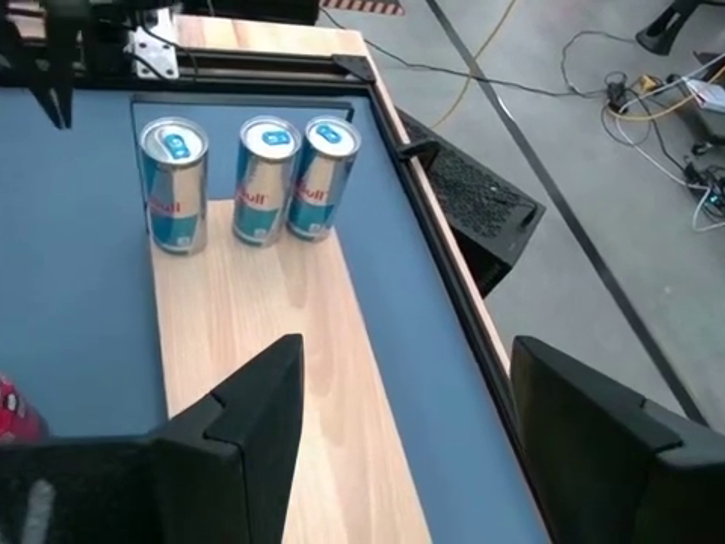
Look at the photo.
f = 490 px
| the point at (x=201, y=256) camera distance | 0.507 m |
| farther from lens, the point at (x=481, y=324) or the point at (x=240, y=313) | the point at (x=481, y=324) |
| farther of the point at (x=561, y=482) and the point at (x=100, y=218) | the point at (x=100, y=218) |
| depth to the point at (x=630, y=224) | 2.232 m |
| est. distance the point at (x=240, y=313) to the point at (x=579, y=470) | 0.436 m |
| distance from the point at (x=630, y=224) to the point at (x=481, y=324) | 1.989 m |
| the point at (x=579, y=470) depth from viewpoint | 0.077 m |
